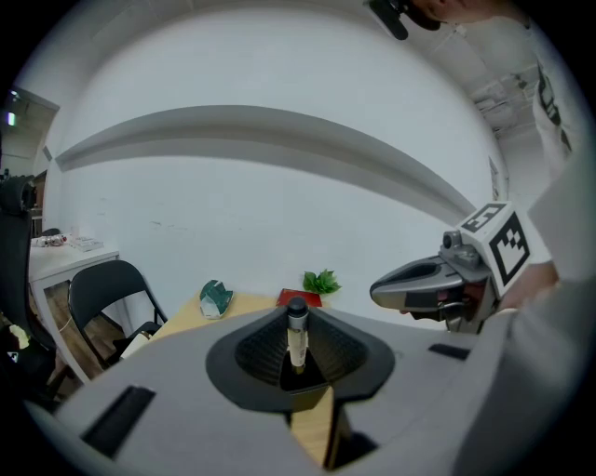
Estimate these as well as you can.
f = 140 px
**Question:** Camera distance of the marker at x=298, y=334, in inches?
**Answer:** About 4 inches

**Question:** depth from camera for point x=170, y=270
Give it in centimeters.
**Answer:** About 56 centimeters

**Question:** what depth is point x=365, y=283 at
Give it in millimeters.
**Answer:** About 687 millimeters

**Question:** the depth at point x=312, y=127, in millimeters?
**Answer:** About 470 millimeters

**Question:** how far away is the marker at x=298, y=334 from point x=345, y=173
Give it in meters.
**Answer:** About 0.67 meters

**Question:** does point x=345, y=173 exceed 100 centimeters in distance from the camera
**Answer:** No

